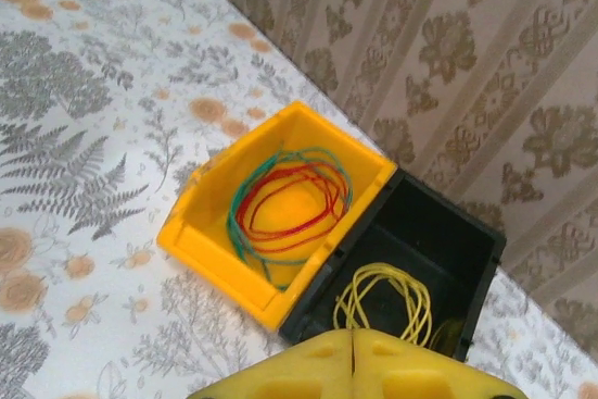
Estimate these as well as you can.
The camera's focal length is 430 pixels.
**Question:** Compared with the spot now at the image centre, does the yellow coil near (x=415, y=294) slip out of the picture later or earlier when the camera turns right?
**Answer:** later

**Question:** Which way should the yellow coil slide to reach the nearer side edge of the photo, right or left?
**Answer:** right

